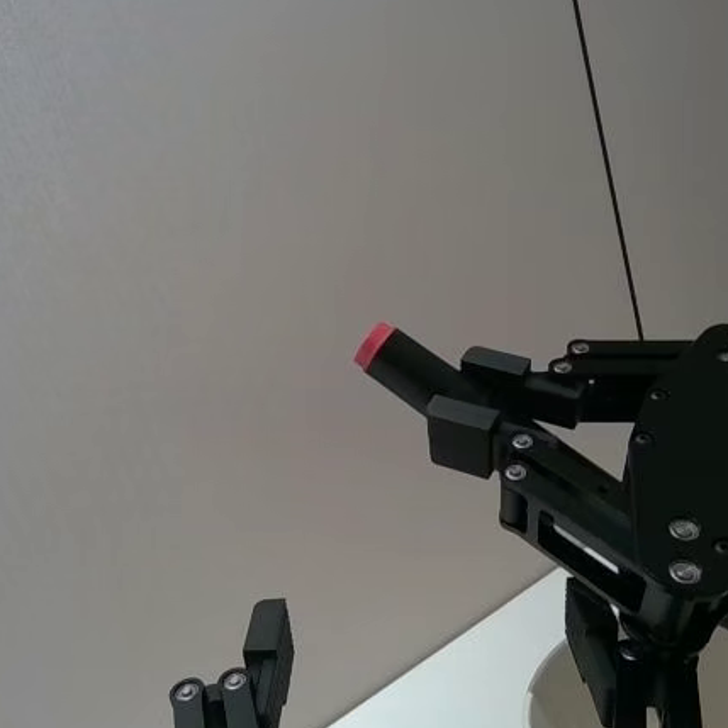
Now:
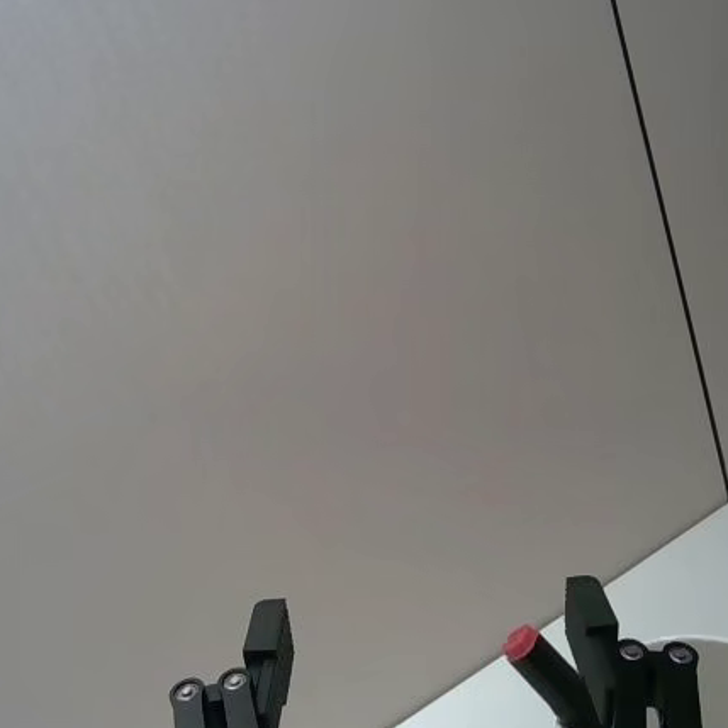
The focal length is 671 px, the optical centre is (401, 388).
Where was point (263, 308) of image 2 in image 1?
[181, 250]
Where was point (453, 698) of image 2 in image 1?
[388, 701]
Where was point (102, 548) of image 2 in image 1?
out of view
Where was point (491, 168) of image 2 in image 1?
[437, 118]
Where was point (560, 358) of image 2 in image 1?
[506, 330]
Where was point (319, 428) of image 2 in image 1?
[243, 393]
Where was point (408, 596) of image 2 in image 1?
[339, 587]
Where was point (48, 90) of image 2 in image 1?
out of view
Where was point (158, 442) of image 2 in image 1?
[49, 400]
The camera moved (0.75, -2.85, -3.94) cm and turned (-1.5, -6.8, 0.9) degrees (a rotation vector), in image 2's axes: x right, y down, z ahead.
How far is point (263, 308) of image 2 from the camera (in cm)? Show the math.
Match in image 1: (181, 250)
Lens distortion: small
With the camera's turn undone = (181, 250) rotated by (1.5, 6.8, -0.9) degrees = (263, 239)
Disparity in y = 239 - 308 = -69 px
Pixels from centre = 239 - 388 = -149 px
Depth = (focal length * move down - pixels from centre * move ahead) / disparity = (671 * (-2.85) - (-149) * (-3.94)) / (-69) = (-1912.35 - 587.06) / (-69) = -2499.41 / (-69) = 36.2 cm
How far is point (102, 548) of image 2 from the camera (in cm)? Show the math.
Match in image 1: out of view, so can't triangulate
Depth ~ 34.5 cm
